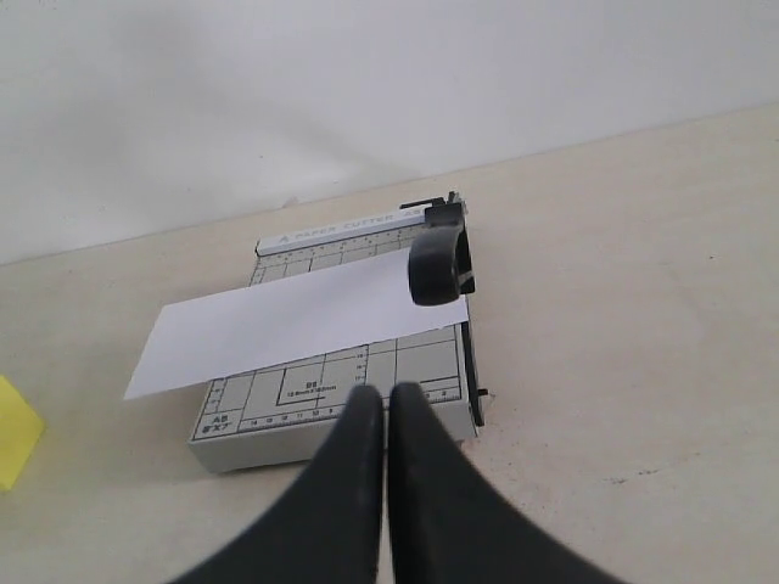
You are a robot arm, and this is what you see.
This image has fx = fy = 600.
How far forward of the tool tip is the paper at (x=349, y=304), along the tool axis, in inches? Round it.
Close to 12 in.
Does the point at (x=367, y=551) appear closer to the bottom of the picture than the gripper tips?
Yes.
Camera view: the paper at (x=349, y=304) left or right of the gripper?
Confirmed: left.
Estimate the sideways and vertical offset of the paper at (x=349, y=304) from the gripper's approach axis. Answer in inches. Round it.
The gripper should go 1 in left and 4 in down.
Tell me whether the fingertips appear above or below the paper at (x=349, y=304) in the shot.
In the shot, the fingertips are below the paper at (x=349, y=304).
